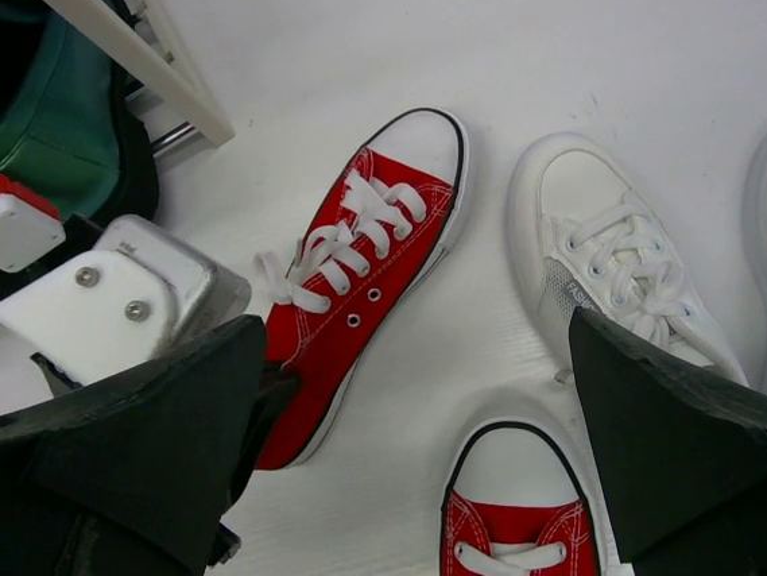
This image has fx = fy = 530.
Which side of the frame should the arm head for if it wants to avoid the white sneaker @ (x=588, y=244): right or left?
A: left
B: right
A: left
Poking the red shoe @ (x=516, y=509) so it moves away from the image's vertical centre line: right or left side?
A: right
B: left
B: left
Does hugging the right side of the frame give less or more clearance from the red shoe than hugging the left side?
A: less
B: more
A: less
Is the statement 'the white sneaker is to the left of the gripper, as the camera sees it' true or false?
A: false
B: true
A: false
